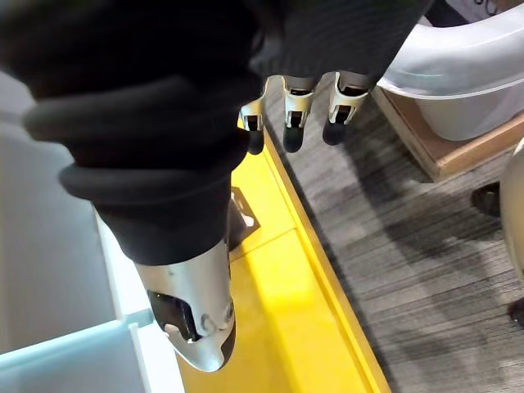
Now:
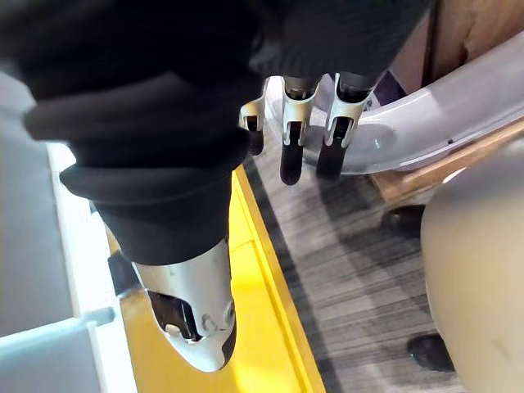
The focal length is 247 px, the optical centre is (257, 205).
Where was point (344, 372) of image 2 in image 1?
[399, 367]
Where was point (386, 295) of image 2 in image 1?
[442, 282]
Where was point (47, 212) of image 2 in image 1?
[86, 219]
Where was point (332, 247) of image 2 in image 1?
[377, 235]
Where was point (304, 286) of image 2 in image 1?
[348, 278]
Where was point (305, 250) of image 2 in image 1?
[346, 239]
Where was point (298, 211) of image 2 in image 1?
[335, 200]
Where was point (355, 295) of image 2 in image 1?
[407, 284]
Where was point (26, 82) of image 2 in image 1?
on the gripper
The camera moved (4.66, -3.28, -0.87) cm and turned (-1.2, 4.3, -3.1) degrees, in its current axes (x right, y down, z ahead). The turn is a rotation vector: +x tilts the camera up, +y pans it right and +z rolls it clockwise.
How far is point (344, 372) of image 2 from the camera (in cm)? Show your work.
Match in image 1: (399, 367)
Lens distortion: small
Without the rotation = (399, 367) rotated by (1.2, -4.3, 3.1) degrees = (365, 360)
Shift in x = 365 − 344 = 21 px
Pixels from centre = 365 − 257 = 108 px
Depth = (focal length × move right − pixels from centre × move ahead) ÷ shift = (247 × 4.66 − 108 × (-0.87)) ÷ 21 = (1151.02 − (-93.96)) ÷ 21 = 1244.98 ÷ 21 = 59.3 cm
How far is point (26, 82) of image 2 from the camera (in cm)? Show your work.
Match in image 1: it moves with the camera, so can't triangulate
Depth ≈ 4.2 cm
